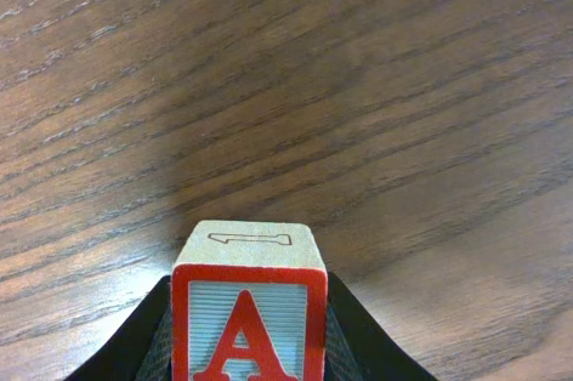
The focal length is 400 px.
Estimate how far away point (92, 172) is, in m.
0.10
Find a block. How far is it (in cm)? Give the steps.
Location: (249, 271)
Edges: (171, 300), (325, 300)
Size in pixels = 325 - 171 = 154 px
Actual size ~ 2.9 cm
Depth = focal length * actual size / size in pixels = 400 * 2.9 / 154 = 7.5 cm
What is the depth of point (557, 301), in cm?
10.0
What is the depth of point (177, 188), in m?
0.10
